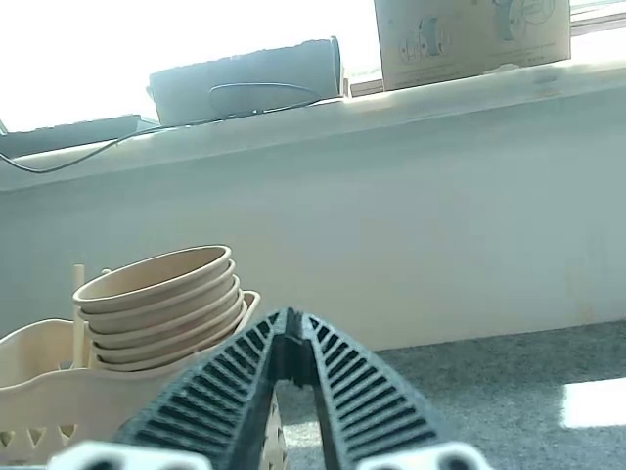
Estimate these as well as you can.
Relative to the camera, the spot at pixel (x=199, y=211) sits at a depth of 48.6 cm.
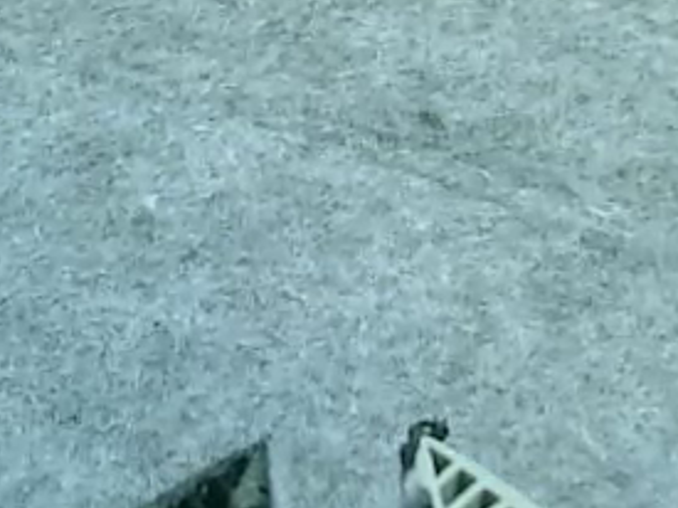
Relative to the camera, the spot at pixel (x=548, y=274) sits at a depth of 20.9 cm.
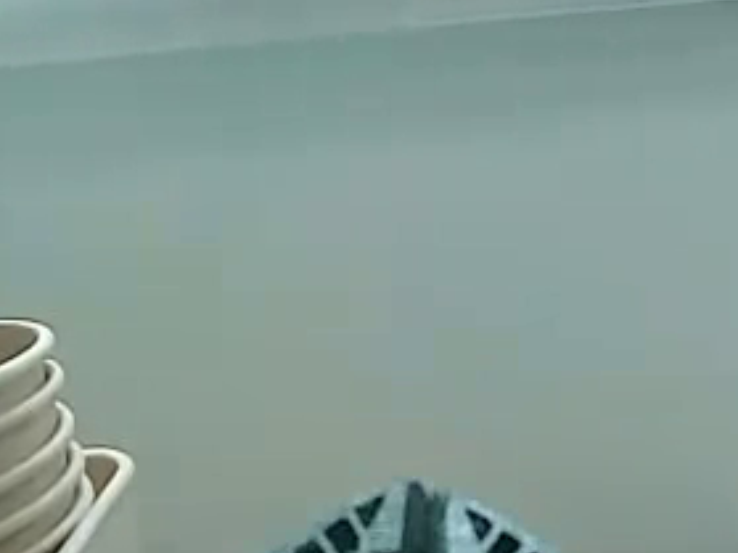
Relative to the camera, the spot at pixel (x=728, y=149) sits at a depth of 46.0 cm.
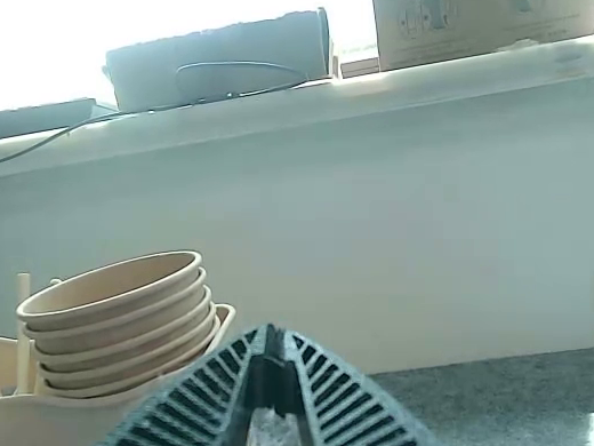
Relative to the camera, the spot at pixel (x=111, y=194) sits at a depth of 49.1 cm.
